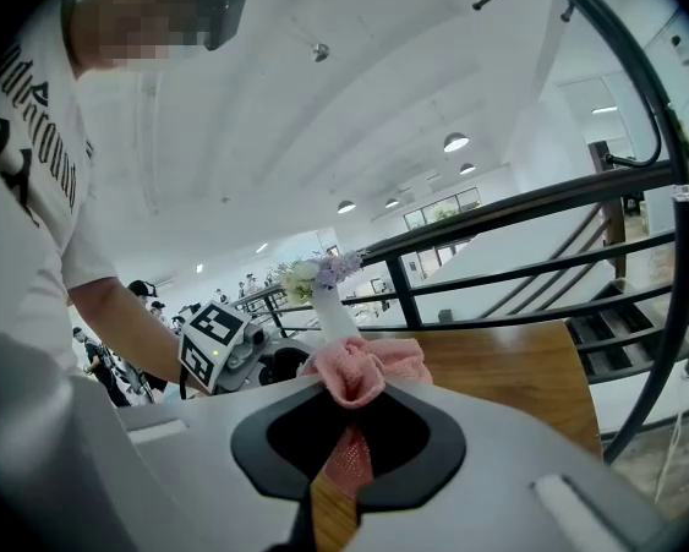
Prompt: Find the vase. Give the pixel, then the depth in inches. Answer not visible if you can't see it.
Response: (333, 305), 15.9in

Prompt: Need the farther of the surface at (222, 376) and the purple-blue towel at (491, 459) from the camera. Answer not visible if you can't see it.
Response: not visible

